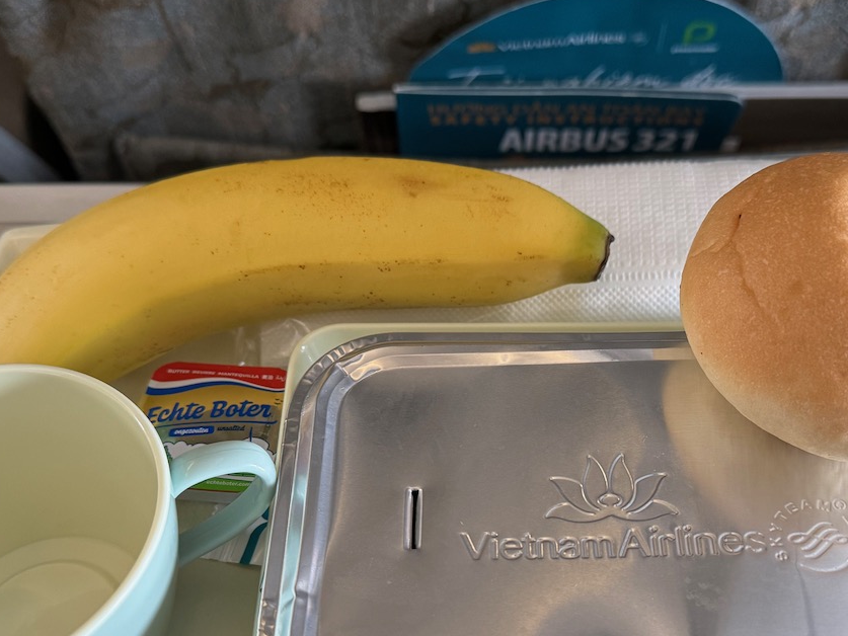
how wide is the butter packet at [214, 412], more than 6 cm?
No.

If you measured straight from the foil food container at [639, 580] to the ripe yellow banana at [277, 257] with a ruler, what would you get (cm)? Digits only.
11.9

Which is the closer of the two, the foil food container at [639, 580] or the butter packet at [214, 412]?
foil food container

If I'm looking through this camera, how far away is the ripe yellow banana at [277, 257] (cm)? Digits only.
27.1

